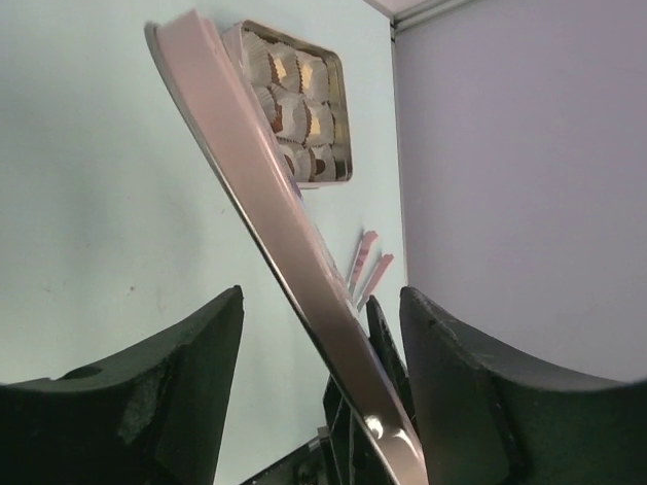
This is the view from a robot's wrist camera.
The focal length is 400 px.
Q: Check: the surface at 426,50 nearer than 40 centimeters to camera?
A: no
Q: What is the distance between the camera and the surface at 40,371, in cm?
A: approx. 32.5 centimeters
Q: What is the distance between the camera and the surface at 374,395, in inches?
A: approx. 4.9 inches
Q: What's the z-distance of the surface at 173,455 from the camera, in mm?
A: approx. 78 millimeters
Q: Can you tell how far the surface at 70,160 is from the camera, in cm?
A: approx. 34.6 centimeters
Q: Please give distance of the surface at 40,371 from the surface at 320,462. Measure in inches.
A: approx. 15.6 inches
